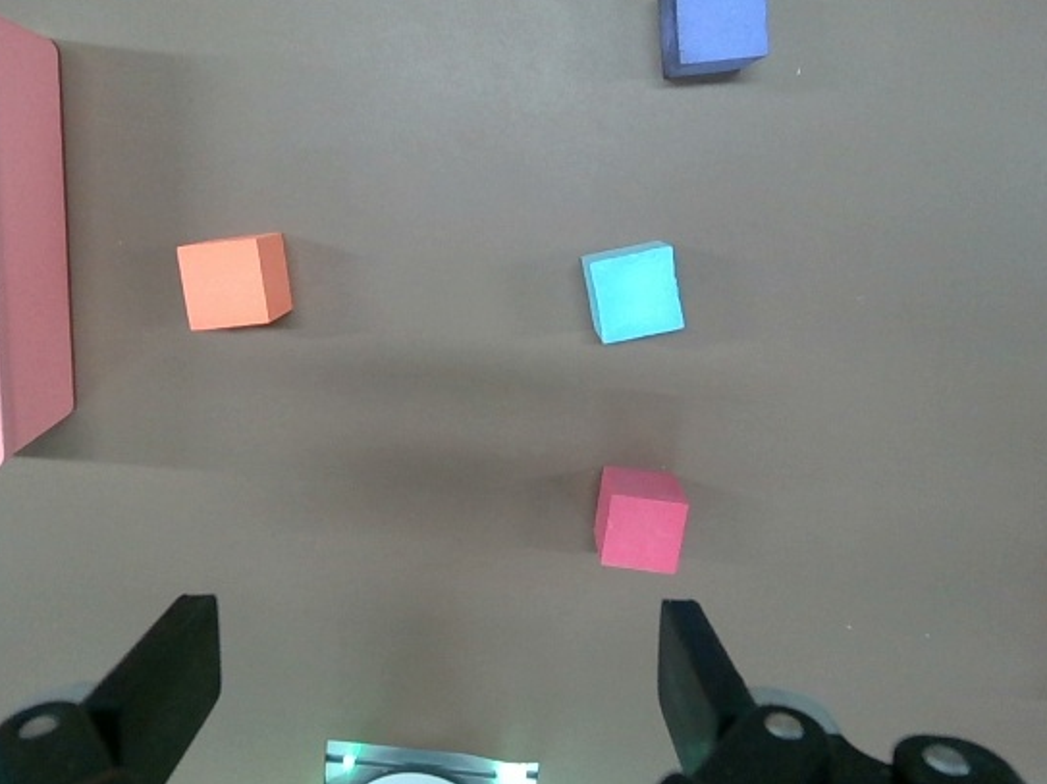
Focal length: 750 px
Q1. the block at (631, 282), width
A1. Measured across, the block at (631, 282) comes to 6.2 cm.

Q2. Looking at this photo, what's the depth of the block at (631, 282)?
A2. The range from the camera to the block at (631, 282) is 52.4 cm.

